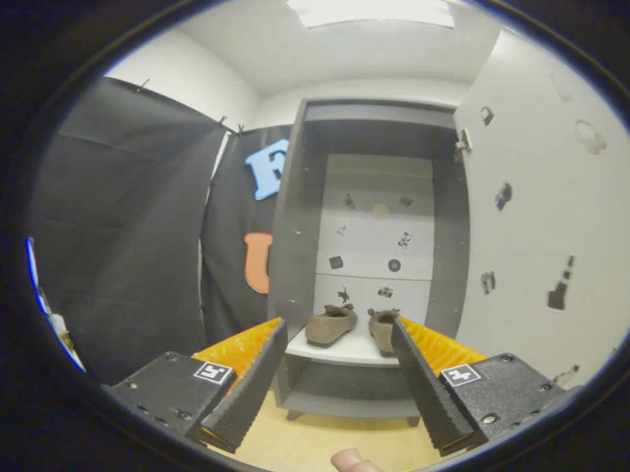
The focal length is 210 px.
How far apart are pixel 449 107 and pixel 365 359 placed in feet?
2.201

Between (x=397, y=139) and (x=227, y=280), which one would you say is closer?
(x=397, y=139)

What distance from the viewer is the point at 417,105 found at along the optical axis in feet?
1.209

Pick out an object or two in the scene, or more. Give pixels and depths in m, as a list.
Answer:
- white shelf (340, 351): 0.397 m
- shoe cabinet (373, 131): 0.462 m

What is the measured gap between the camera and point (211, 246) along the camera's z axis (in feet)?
3.303

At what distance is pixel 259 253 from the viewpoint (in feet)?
3.086

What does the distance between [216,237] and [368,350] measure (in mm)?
905

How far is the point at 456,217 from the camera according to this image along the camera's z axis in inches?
15.75

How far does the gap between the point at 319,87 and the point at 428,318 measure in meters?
2.191

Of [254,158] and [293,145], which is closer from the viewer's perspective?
[293,145]

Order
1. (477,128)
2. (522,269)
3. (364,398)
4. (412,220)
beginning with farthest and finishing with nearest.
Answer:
(412,220) > (364,398) > (477,128) > (522,269)

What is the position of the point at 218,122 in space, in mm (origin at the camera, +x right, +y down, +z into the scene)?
(-606, -789, 1036)

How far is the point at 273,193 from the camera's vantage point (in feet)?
3.318

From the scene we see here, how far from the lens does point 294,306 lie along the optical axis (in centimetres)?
47.2

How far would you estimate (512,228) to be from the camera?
183 mm

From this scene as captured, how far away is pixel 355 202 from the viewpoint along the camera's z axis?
656mm

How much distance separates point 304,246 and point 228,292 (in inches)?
25.46

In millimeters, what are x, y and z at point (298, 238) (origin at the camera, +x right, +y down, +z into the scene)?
(-38, 6, 485)
